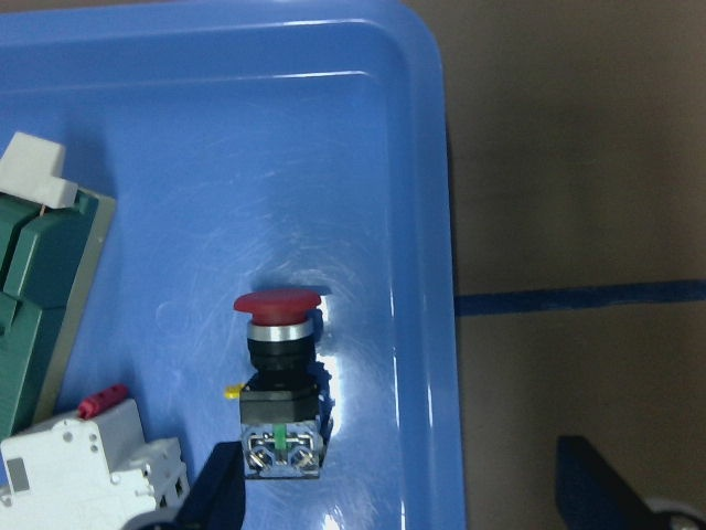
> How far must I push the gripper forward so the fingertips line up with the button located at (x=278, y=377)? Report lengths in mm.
About 50mm along the axis.
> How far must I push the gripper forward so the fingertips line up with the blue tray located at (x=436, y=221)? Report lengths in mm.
About 54mm along the axis.
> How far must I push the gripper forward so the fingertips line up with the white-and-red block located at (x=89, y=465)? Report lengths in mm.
About 39mm along the axis.
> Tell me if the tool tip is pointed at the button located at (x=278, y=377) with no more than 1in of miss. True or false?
False
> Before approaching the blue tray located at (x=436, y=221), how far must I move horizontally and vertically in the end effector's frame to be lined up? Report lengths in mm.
It's 20mm right and 71mm up in the gripper's frame.
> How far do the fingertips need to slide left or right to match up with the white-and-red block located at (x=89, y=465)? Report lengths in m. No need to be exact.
About 0.12m left.
